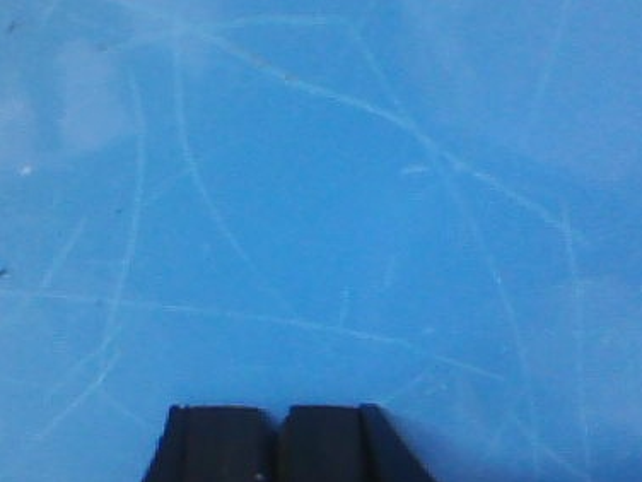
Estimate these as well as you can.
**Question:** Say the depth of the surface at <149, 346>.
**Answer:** Seen from the camera, the surface at <149, 346> lies at a depth of 11.2 cm.

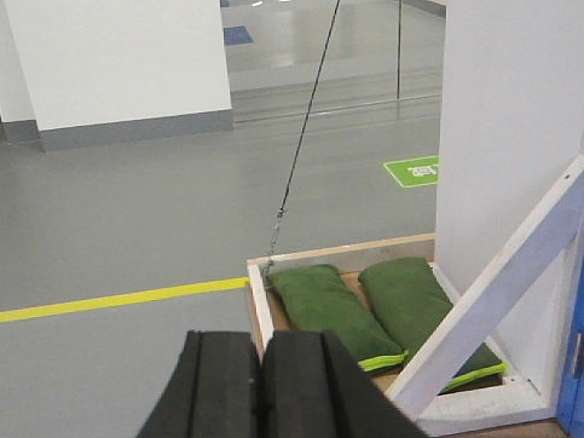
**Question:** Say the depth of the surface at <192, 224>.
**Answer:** Seen from the camera, the surface at <192, 224> lies at a depth of 216.4 cm.

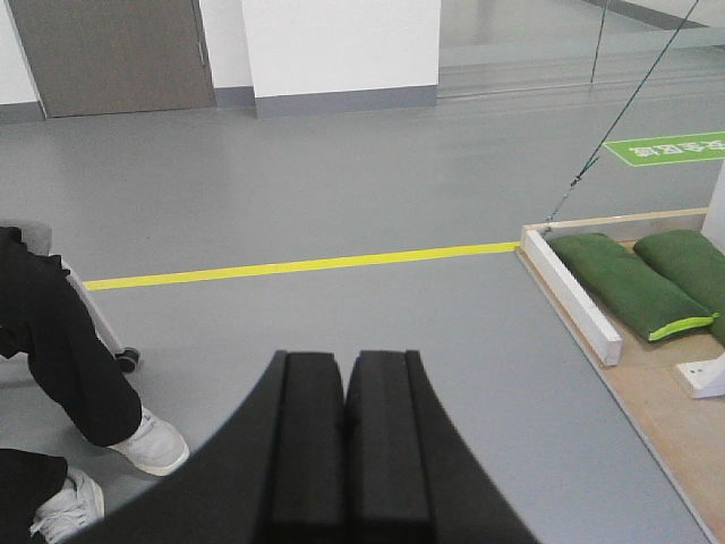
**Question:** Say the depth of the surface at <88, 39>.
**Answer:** Seen from the camera, the surface at <88, 39> lies at a depth of 293.2 cm.

